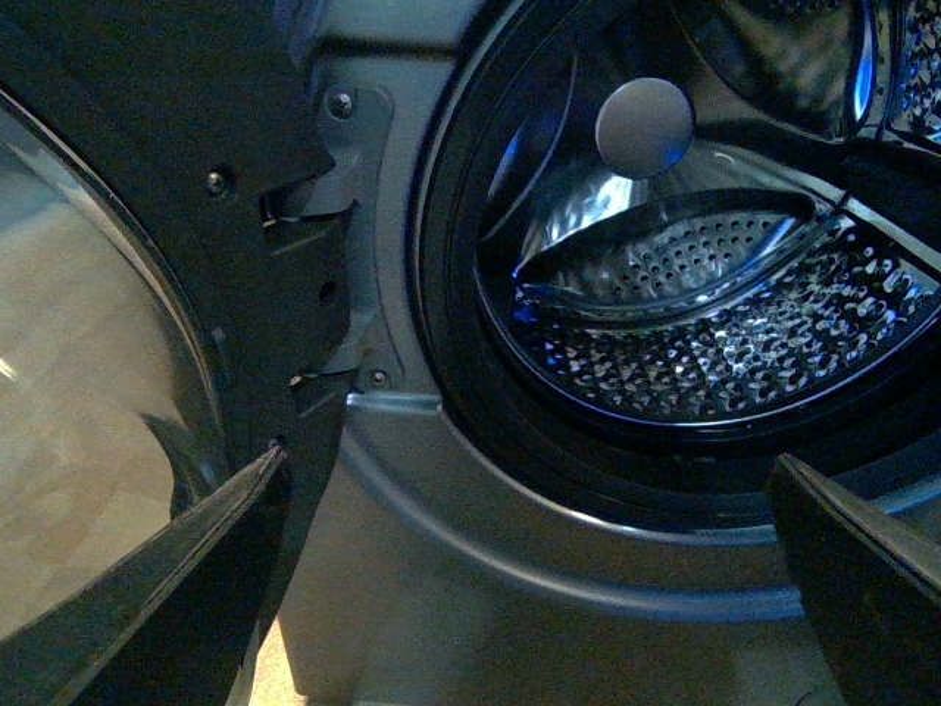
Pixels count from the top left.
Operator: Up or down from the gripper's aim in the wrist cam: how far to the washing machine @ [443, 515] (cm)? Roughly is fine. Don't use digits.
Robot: Twenty-two centimetres down
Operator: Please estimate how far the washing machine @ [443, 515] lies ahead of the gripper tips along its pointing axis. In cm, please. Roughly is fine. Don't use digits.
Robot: Twenty-one centimetres
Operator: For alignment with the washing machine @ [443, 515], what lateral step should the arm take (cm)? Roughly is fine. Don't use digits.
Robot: Three centimetres left
